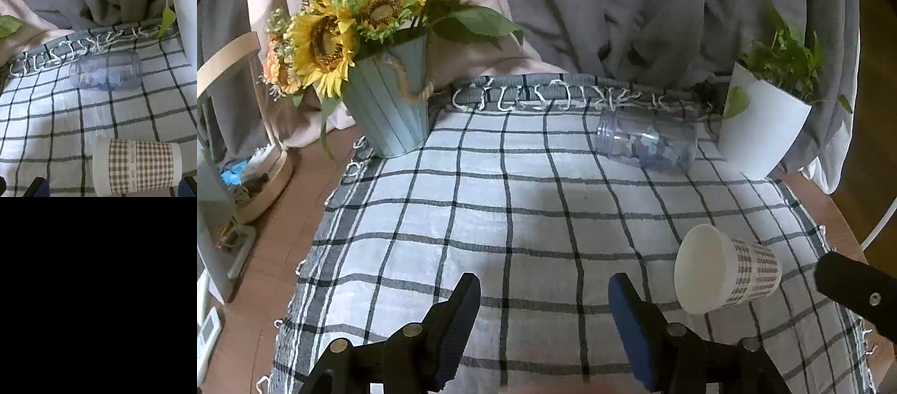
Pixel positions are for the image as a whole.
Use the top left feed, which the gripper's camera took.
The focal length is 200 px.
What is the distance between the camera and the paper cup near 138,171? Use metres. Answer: approximately 0.197 m
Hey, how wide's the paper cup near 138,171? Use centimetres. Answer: approximately 5.7 cm
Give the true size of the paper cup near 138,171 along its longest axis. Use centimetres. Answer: approximately 9.5 cm
